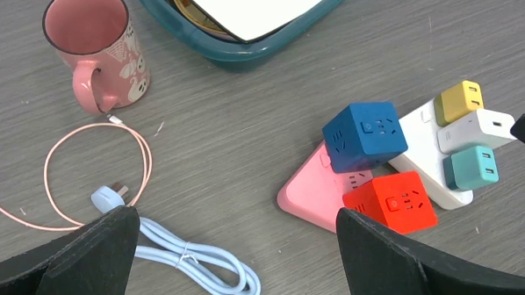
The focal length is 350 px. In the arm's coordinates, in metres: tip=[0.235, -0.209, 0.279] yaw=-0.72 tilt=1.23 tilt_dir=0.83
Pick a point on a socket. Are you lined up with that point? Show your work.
Socket: at (422, 157)
Going straight down, the gripper lands at: (226, 265)
Gap right in the image ≈ 0.228 m
Gap up in the image ≈ 0.123 m
Image right, in the arm's axes = (cos(yaw), sin(yaw)) = (cos(-0.72), sin(-0.72)) = (0.752, -0.659)
Image up, in the arm's axes = (-sin(yaw), cos(yaw)) = (0.659, 0.752)
Move = gap right · image right + gap up · image up = 0.228 · (0.752, -0.659) + 0.123 · (0.659, 0.752) = (0.253, -0.058) m
Target = tip + move = (0.235, -0.209) + (0.253, -0.058) = (0.488, -0.267) m
Length of the move = √(0.253² + (-0.058)²) = 0.260 m
Lined up (within 0.02 m)? 0.260 ≥ 0.02, so no
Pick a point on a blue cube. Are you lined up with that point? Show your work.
Blue cube: at (363, 137)
Going straight down, the gripper lands at: (226, 265)
Gap right in the image ≈ 0.136 m
Gap up in the image ≈ 0.122 m
Image right, in the arm's axes = (cos(yaw), sin(yaw)) = (cos(-0.72), sin(-0.72)) = (0.752, -0.659)
Image up, in the arm's axes = (-sin(yaw), cos(yaw)) = (0.659, 0.752)
Move = gap right · image right + gap up · image up = 0.136 · (0.752, -0.659) + 0.122 · (0.659, 0.752) = (0.183, 0.002) m
Target = tip + move = (0.235, -0.209) + (0.183, 0.002) = (0.418, -0.207) m
Length of the move = √(0.183² + 0.002²) = 0.183 m
Lined up (within 0.02 m)? 0.183 ≥ 0.02, so no
